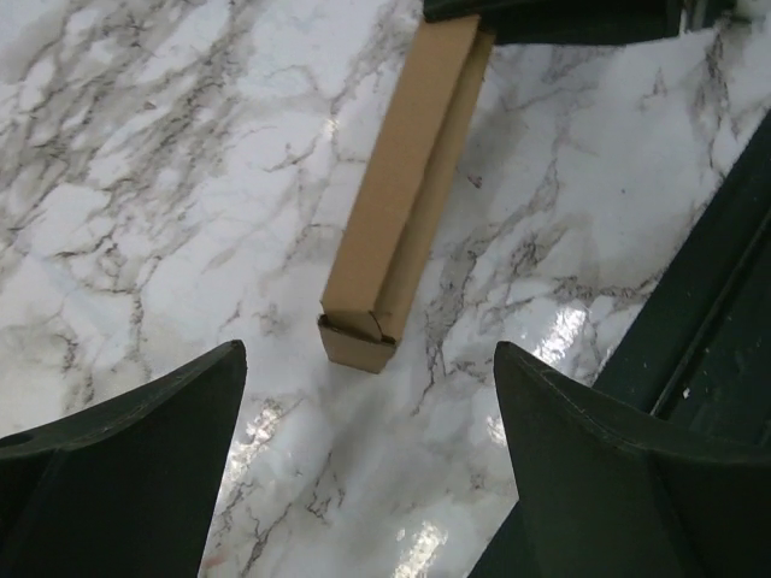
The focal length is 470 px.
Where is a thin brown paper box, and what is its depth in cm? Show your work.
Pixel: (383, 249)
Edges: (364, 176), (444, 202)
Apparent span = √((444 − 364)² + (202 − 176)²) = 84 px
Physical span ≈ 2.8 cm
Depth = focal length × physical span / apparent span = 470 × 2.8 / 84 = 15.7 cm
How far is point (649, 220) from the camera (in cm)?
25.4
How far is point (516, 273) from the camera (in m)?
0.24
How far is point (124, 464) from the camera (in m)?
0.08
